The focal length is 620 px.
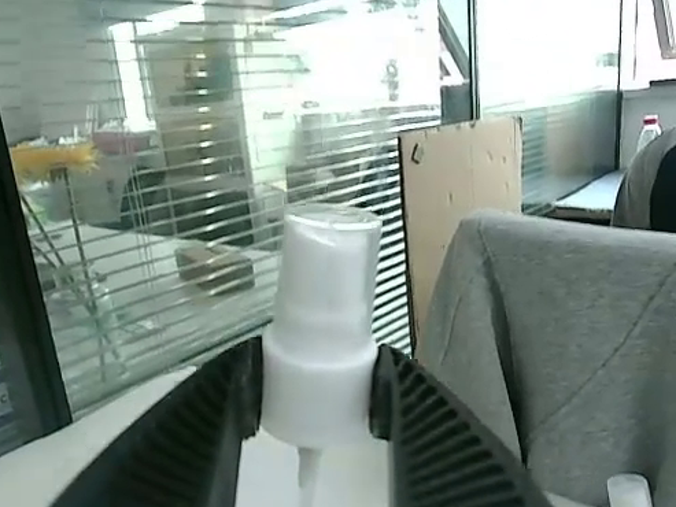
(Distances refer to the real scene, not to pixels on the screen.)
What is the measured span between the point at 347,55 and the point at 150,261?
490mm

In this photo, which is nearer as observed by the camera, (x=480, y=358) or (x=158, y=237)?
(x=480, y=358)

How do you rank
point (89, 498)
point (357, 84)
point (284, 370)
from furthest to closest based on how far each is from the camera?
point (357, 84), point (284, 370), point (89, 498)

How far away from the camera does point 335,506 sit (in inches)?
21.30

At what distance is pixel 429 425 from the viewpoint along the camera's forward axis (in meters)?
0.103

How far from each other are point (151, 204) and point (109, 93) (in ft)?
0.492

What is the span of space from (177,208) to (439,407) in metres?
0.805

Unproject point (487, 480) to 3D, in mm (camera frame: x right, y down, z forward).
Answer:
(22, 33, 90)

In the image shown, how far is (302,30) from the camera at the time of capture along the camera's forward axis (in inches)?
38.89

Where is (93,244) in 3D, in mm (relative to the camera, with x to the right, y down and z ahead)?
(-312, -11, 794)

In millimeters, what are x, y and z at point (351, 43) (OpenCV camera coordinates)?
(23, -358, 1066)

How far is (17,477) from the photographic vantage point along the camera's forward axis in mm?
663

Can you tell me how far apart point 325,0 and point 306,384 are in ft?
3.248

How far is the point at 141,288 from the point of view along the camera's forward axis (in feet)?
2.775

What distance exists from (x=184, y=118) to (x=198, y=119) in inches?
0.87

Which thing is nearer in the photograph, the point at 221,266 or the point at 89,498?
the point at 89,498

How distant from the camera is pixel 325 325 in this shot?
125 mm

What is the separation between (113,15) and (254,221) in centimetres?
34.0

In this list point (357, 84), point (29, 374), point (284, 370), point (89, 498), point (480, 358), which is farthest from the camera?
point (357, 84)

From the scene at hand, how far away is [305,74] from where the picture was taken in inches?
39.49

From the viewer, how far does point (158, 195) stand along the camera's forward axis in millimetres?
848

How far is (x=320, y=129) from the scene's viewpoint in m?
1.038
